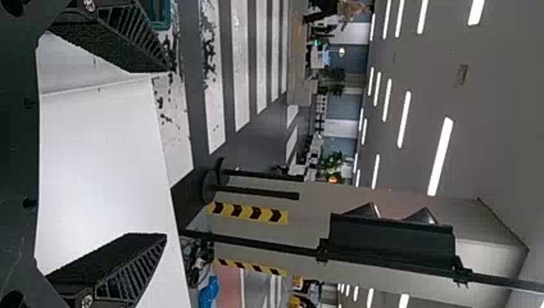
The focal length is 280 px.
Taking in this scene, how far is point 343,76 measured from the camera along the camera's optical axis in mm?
14459

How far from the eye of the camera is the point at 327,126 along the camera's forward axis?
15.521m

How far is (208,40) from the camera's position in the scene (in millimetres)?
2443

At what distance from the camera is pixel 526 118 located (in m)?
2.290

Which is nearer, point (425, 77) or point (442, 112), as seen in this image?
point (442, 112)

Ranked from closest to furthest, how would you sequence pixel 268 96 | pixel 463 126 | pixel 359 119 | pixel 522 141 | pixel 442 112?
pixel 522 141 < pixel 463 126 < pixel 442 112 < pixel 268 96 < pixel 359 119

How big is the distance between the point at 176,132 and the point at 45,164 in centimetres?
174.2

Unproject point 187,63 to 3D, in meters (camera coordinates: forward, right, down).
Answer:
(2.149, -0.652, -0.692)

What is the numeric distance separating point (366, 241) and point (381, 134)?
7478mm

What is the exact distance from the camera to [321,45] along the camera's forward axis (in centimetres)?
881.9

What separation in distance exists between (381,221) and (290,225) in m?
1.055

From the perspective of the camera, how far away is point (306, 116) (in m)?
11.209

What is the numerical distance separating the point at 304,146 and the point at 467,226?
9.480 m

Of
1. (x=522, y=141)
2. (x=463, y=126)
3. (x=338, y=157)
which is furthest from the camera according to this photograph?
(x=338, y=157)

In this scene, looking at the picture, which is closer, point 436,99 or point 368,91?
point 436,99

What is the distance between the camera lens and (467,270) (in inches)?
59.43

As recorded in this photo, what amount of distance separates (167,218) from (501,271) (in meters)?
2.739

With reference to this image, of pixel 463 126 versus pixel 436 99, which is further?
pixel 436 99

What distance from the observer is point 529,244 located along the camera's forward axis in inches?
84.24

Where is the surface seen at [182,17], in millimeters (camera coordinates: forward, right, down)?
(2025, -654, -993)

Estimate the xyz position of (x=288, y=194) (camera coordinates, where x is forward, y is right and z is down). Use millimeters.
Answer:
(2484, 141, 372)

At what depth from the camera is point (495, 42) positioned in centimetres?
282.1

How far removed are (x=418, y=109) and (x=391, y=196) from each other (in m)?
3.005
